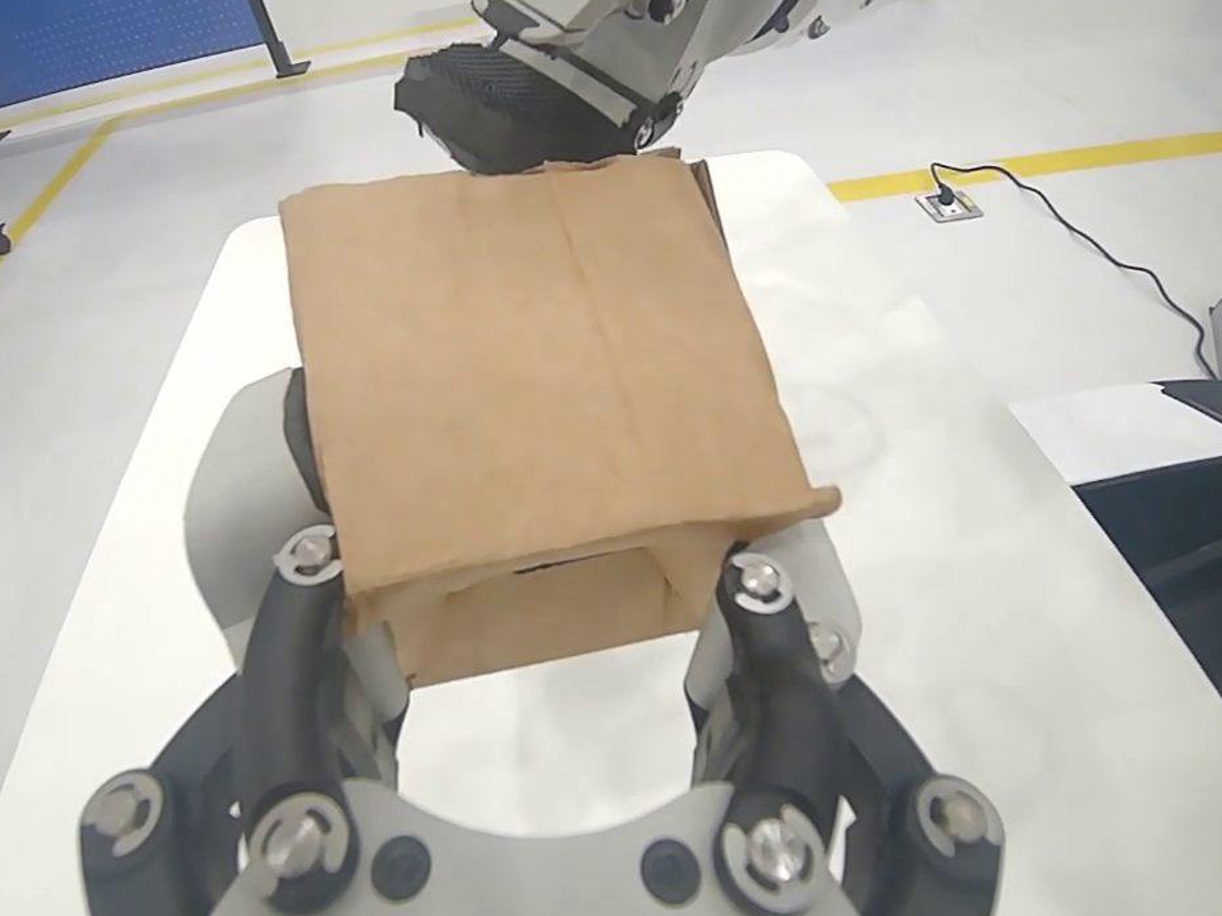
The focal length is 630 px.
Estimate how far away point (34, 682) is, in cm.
100.4
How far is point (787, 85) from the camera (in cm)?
207.0
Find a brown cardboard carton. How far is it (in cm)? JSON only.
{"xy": [546, 421], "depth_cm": 9.6}
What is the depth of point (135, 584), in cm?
37.6
